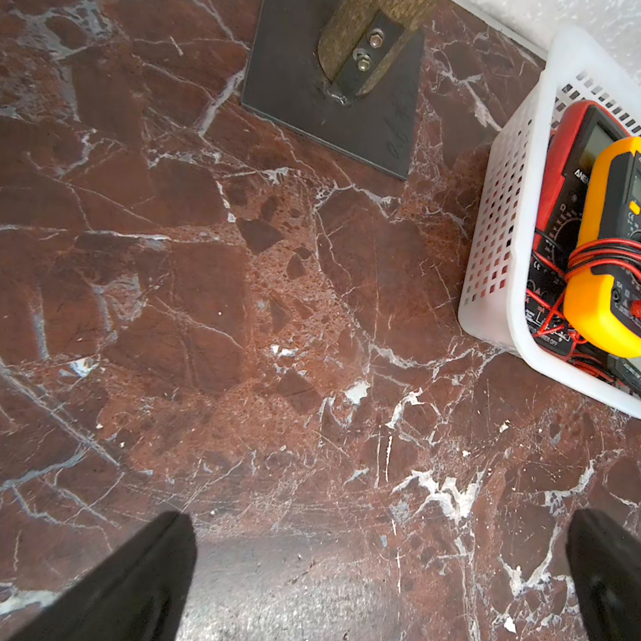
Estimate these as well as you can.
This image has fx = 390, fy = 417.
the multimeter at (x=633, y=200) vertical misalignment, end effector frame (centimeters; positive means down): -3
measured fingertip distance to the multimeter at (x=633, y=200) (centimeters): 28
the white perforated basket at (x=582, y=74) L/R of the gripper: right
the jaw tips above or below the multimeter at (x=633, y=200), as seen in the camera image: below
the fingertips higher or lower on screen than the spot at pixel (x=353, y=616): higher
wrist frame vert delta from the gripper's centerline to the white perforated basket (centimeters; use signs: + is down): -10
